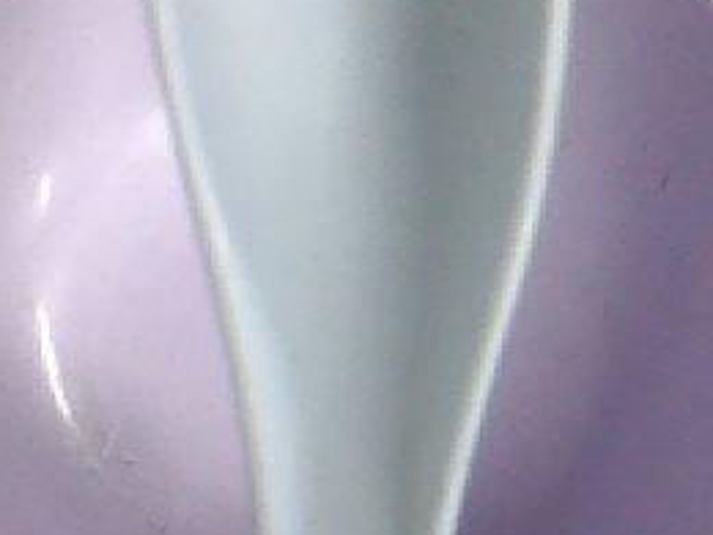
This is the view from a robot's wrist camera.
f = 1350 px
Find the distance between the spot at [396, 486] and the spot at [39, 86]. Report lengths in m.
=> Around 0.123 m.
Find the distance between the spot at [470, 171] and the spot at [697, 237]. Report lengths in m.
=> Around 0.098 m.
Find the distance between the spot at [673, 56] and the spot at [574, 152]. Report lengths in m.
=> Around 0.021 m.
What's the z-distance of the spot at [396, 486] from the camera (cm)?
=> Around 11.1 cm.
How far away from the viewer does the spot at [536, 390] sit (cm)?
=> Around 21.7 cm.
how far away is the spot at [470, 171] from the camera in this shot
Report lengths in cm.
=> Around 11.7 cm.
